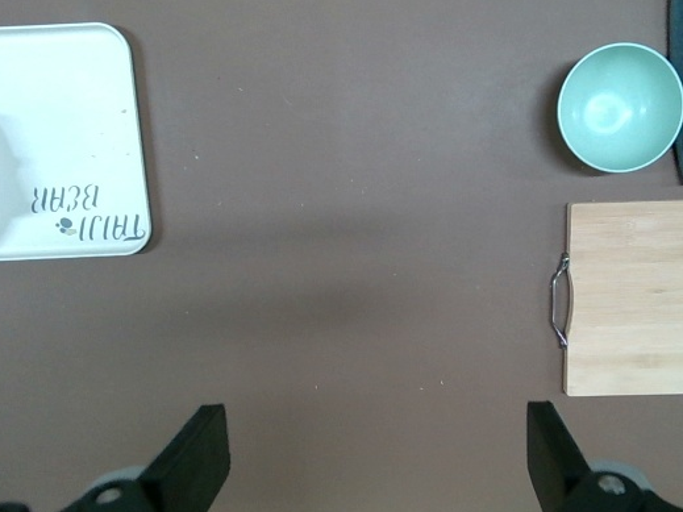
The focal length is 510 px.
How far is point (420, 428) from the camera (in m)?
0.64
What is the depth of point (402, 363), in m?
0.63
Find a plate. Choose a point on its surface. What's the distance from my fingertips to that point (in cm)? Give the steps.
Where the fingertips would meet: at (378, 411), depth ≈ 16.4 cm
Plate: at (69, 196), depth ≈ 60.3 cm
Forward = object depth - fingertip depth = 60.3 - 16.4 = 43.9 cm
Right of the fingertips ≈ -39.9 cm
Down from the fingertips ≈ -9.5 cm
Total distance = sqrt(forward^2 + right^2 + down^2) = sqrt(43.9^2 + (-39.9)^2 + (-9.5)^2) = 60.1 cm
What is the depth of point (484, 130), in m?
0.59
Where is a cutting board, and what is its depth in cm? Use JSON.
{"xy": [670, 306], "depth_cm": 60.2}
